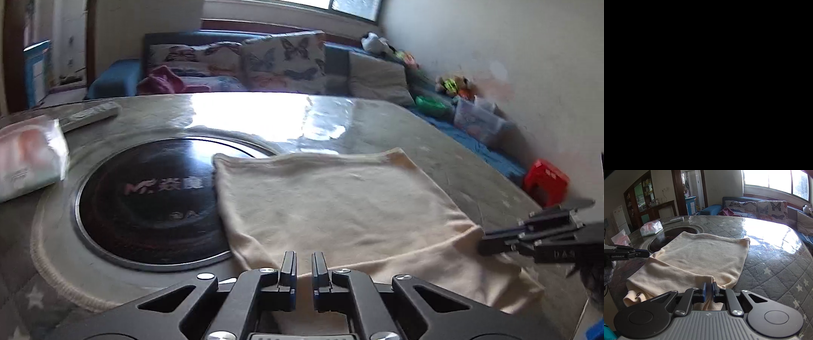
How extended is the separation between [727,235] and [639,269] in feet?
1.082

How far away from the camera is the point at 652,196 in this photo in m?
2.496

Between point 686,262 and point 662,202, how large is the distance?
286.3 centimetres

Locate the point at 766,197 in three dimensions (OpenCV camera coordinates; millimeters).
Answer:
(1258, -1282, 1561)

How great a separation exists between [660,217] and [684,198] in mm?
927

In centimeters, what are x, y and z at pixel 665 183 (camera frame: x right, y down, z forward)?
(-115.0, -195.1, 189.9)

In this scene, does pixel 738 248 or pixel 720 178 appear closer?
pixel 738 248

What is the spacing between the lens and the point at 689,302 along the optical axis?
0.218 ft

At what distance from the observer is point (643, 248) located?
0.380 metres

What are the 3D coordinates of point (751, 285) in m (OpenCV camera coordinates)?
(0.090, 0.063, 0.182)

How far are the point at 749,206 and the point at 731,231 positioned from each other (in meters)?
1.489

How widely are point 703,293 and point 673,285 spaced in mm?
99

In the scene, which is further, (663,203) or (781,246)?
(663,203)

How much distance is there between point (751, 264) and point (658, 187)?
307.9cm

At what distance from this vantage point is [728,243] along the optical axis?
1.008 feet

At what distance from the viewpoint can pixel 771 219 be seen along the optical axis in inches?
54.26

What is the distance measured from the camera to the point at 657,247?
0.370 meters

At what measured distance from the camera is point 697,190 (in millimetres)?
3578

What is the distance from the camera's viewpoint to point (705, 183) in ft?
5.577

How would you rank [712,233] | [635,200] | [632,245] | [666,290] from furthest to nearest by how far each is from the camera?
[635,200] → [632,245] → [712,233] → [666,290]

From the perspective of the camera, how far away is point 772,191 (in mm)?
1621

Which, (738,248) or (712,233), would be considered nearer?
(738,248)

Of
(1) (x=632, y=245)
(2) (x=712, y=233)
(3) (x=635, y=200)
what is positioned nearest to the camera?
(2) (x=712, y=233)
